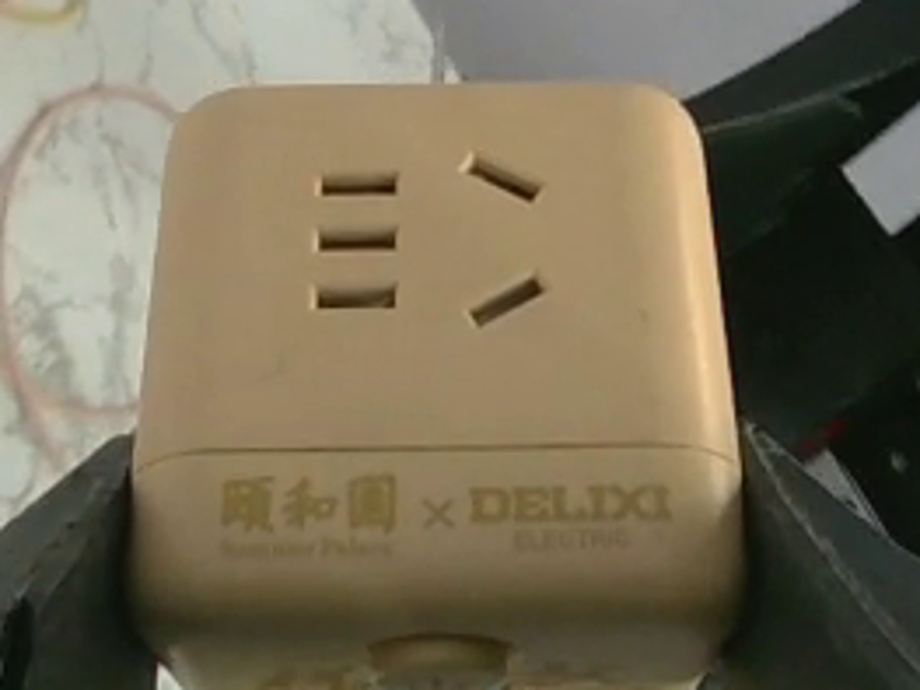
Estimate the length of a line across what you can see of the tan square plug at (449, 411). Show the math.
True size ≈ 5.4 cm
Endpoints: (141, 411), (732, 411)
Size in the image = 732 − 141 = 591 px
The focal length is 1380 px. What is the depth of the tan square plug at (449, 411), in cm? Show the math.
Distance from the camera = focal length × true size / size in the image = 1380 × 5.4 / 591 = 12.6 cm
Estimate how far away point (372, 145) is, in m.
0.14
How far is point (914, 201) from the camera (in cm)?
80.4
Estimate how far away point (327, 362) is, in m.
0.13
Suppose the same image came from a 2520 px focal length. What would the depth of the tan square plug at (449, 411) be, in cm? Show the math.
Distance from the camera = focal length × true size / size in the image = 2520 × 5.4 / 591 = 23.0 cm
